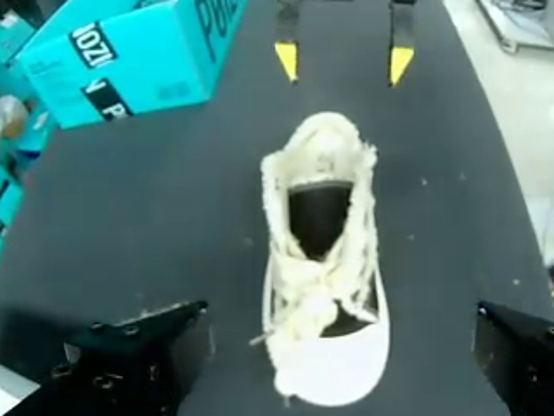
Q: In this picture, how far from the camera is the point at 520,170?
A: 1138 millimeters
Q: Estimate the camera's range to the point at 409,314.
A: 289 millimeters
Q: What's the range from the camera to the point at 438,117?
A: 398 millimeters
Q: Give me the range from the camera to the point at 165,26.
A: 379 millimeters
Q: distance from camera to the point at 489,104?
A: 397 millimeters
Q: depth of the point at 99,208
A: 417 millimeters
